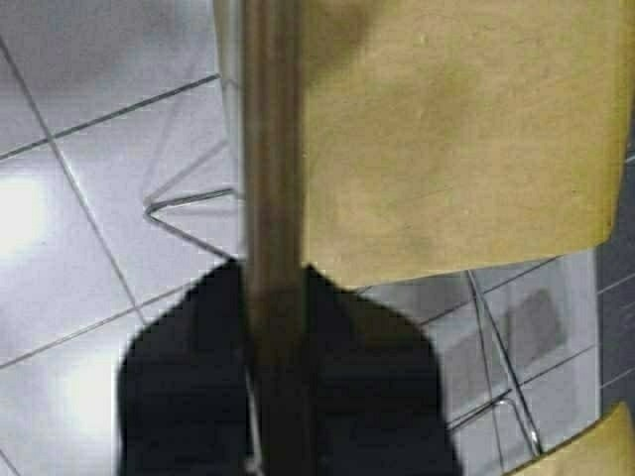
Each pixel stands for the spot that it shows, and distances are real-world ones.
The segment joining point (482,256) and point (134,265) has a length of 0.51 metres.
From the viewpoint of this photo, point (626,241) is 1.21 metres away.
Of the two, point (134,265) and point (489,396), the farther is point (489,396).
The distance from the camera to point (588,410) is 1.35 metres.
